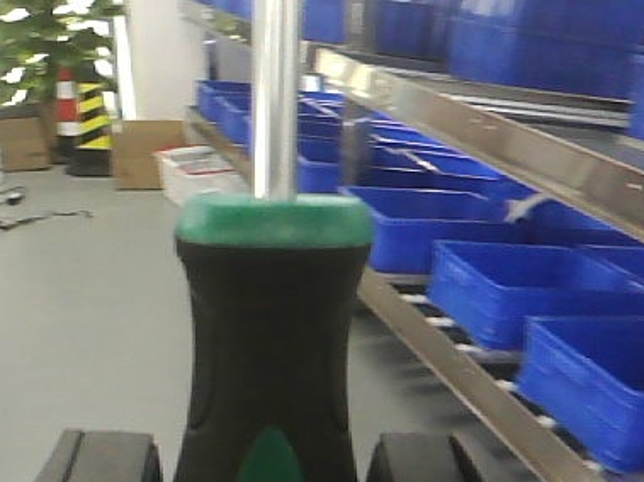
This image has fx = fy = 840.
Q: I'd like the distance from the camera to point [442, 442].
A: about 0.115 metres
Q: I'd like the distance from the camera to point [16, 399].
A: about 2.358 metres
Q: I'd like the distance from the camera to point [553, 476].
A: about 1.603 metres
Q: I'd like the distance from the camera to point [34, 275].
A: about 3.233 metres
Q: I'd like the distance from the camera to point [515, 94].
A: about 2.220 metres
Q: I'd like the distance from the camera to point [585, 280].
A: about 2.313 metres
